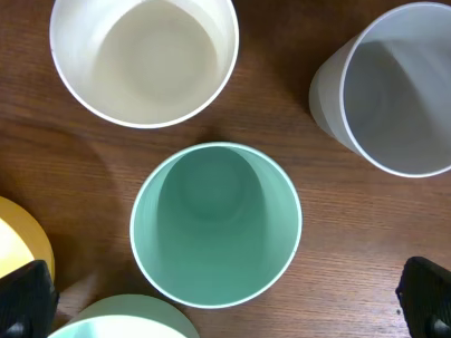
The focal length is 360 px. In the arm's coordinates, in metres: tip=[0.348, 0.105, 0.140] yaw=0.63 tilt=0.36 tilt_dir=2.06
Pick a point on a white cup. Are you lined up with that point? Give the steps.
White cup: at (406, 88)
Going straight down, the gripper lands at: (217, 179)
Gap right in the picture ≈ 0.117 m
Gap up in the picture ≈ 0.061 m
Picture right, in the arm's axes = (cos(yaw), sin(yaw)) = (cos(0.63), sin(0.63)) = (0.808, 0.589)
Picture up, in the arm's axes = (-sin(yaw), cos(yaw)) = (-0.589, 0.808)
Move = gap right · picture right + gap up · picture up = 0.117 · (0.808, 0.589) + 0.061 · (-0.589, 0.808) = (0.059, 0.118) m
New position = tip + move = (0.348, 0.105) + (0.059, 0.118) = (0.407, 0.223) m
Distance to move = √(0.059² + 0.118²) = 0.132 m
Lined up (within 0.02 m)? 0.132 ≥ 0.02, so no
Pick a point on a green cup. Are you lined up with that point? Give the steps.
Green cup: at (216, 220)
Going straight down, the gripper lands at: (217, 179)
Gap right in the picture ≈ -0.001 m
Gap up in the picture ≈ -0.027 m
Picture right, in the arm's axes = (cos(yaw), sin(yaw)) = (cos(0.63), sin(0.63)) = (0.808, 0.589)
Picture up, in the arm's axes = (-sin(yaw), cos(yaw)) = (-0.589, 0.808)
Move = gap right · picture right + gap up · picture up = -0.001 · (0.808, 0.589) + (-0.027) · (-0.589, 0.808) = (0.015, -0.022) m
New position = tip + move = (0.348, 0.105) + (0.015, -0.022) = (0.363, 0.083) m
Distance to move = √(0.015² + (-0.022)²) = 0.027 m
Lined up (within 0.02 m)? 0.027 ≥ 0.02, so no
